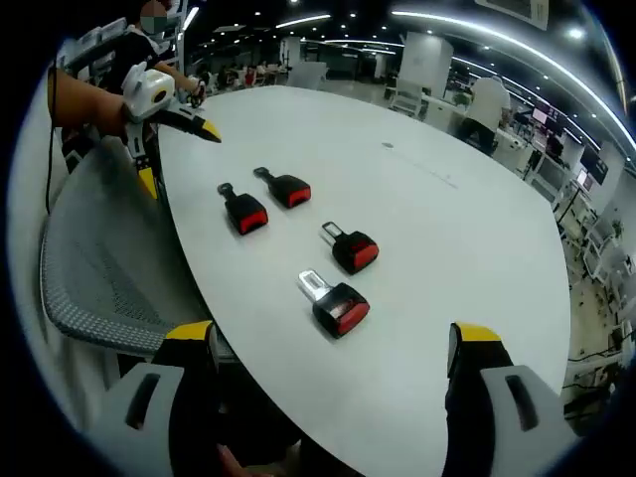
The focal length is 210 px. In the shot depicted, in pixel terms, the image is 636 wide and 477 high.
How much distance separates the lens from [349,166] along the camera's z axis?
0.485 m

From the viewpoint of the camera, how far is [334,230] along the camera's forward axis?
332mm

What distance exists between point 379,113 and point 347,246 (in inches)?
36.02

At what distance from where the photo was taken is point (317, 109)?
803 mm

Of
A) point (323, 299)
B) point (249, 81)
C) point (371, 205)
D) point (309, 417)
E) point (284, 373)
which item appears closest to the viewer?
point (309, 417)

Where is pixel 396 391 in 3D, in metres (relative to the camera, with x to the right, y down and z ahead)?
(0.078, 0.166, 0.175)

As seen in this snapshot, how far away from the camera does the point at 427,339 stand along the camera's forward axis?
219 mm

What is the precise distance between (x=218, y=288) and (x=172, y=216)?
19.9 centimetres

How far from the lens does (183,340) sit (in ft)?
0.251

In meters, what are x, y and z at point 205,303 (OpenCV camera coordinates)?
(-0.150, 0.082, 0.226)

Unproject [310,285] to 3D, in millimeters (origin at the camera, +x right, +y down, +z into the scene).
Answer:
(-17, 59, 261)

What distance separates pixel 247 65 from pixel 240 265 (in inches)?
178.77

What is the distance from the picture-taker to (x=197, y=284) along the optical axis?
23.9 centimetres

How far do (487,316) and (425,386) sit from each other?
0.531 ft

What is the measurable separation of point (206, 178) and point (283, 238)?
25.7cm

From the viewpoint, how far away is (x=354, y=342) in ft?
0.705

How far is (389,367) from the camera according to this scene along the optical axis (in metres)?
0.195

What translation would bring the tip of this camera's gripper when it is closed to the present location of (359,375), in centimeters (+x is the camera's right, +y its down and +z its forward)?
(3.3, 8.4, 6.3)

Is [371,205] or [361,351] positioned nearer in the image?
[361,351]

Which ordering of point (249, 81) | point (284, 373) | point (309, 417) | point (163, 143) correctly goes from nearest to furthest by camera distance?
point (309, 417)
point (284, 373)
point (163, 143)
point (249, 81)

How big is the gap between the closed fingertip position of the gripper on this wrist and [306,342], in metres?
0.102

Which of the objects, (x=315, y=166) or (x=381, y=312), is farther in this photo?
(x=315, y=166)

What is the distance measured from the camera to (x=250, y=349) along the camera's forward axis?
19.6 cm

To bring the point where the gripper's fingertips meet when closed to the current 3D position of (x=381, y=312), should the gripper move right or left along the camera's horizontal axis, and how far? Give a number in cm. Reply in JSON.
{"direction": "right", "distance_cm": 6.6}

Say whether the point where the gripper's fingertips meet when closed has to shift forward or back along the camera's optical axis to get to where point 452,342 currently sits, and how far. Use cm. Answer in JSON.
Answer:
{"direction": "back", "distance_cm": 3.4}

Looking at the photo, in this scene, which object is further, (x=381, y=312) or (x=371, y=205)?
(x=371, y=205)

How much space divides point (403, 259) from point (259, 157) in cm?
39.4
